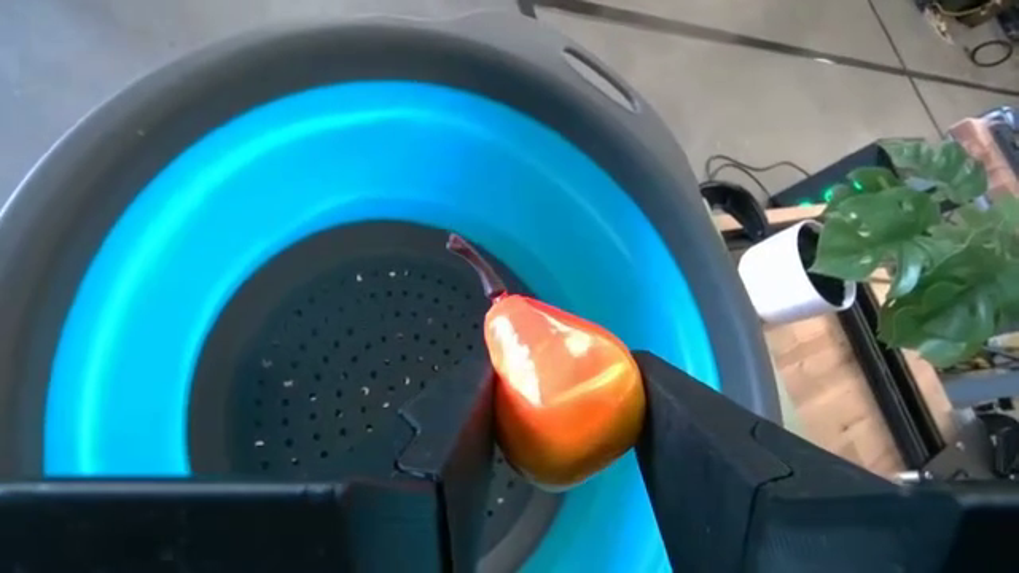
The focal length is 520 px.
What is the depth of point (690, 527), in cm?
7.6
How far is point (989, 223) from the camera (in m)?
0.393
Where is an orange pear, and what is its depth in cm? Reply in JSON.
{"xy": [556, 390], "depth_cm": 8.3}
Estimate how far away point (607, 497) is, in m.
0.183
